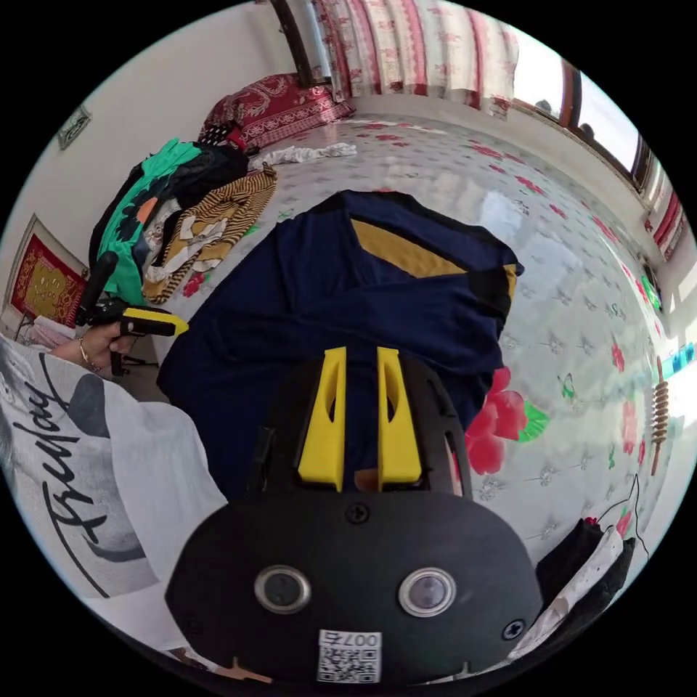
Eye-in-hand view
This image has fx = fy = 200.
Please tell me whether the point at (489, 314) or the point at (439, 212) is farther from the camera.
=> point at (439, 212)
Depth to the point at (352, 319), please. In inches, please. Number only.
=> 11.6
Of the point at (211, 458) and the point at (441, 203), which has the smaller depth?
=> point at (211, 458)
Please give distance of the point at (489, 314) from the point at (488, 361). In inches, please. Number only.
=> 3.4
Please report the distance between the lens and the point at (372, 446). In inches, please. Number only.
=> 9.4
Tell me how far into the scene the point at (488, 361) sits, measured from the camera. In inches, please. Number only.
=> 9.6
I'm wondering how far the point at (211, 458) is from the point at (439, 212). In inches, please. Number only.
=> 25.8
